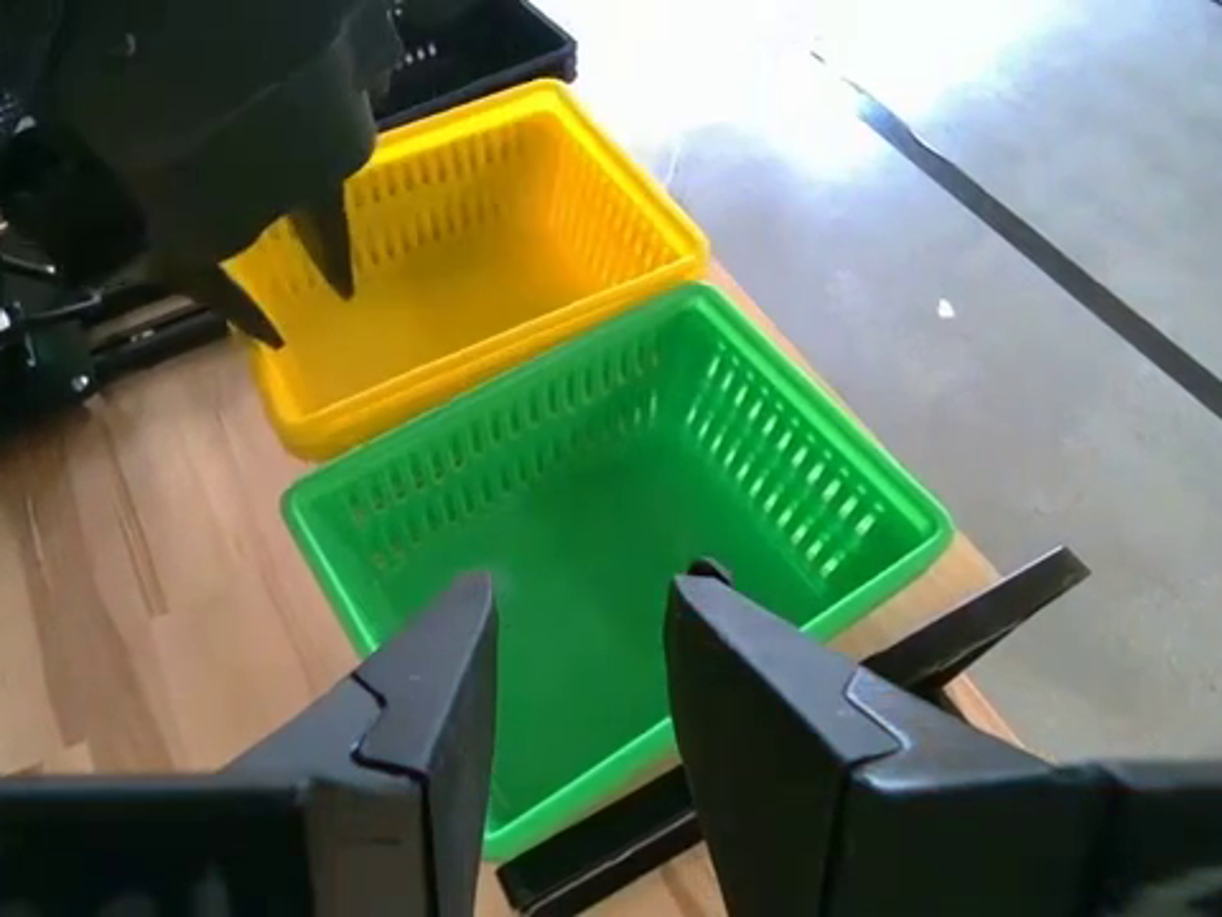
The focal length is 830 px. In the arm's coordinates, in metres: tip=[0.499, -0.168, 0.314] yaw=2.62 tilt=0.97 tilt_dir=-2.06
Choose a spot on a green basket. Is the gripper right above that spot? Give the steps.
Green basket: at (619, 510)
Where the gripper would land: (573, 786)
Error right in the image ≈ 0.022 m
Error up in the image ≈ 0.106 m
Image right, in the arm's axes = (cos(yaw), sin(yaw)) = (cos(2.62), sin(2.62)) = (-0.867, 0.498)
Image up, in the arm's axes = (-sin(yaw), cos(yaw)) = (-0.498, -0.867)
Move = error right · image right + error up · image up = 0.022 · (-0.867, 0.498) + 0.106 · (-0.498, -0.867) = (-0.072, -0.081) m
New position = tip + move = (0.499, -0.168) + (-0.072, -0.081) = (0.427, -0.249) m
Distance to move = √((-0.072)² + (-0.081)²) = 0.108 m
Lined up (within 0.02 m)? 0.108 ≥ 0.02, so no
